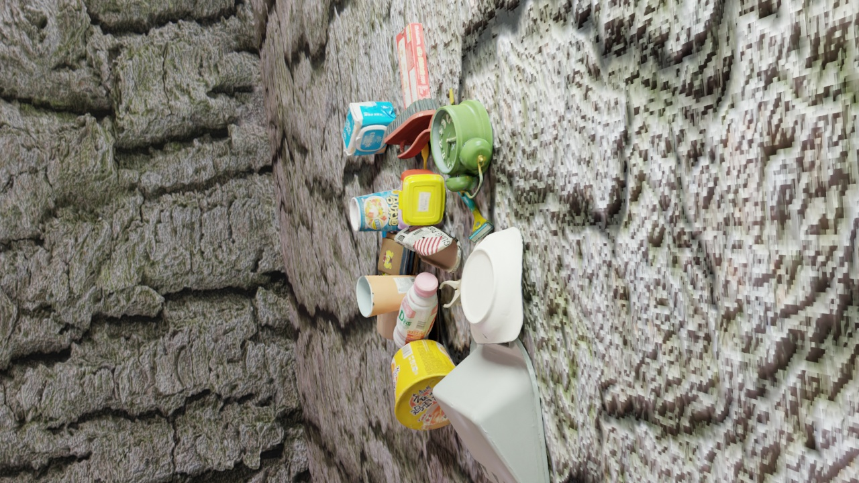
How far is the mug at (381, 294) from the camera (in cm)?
116.7
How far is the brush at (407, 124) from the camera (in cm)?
107.5
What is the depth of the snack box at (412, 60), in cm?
111.0
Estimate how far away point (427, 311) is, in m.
1.19
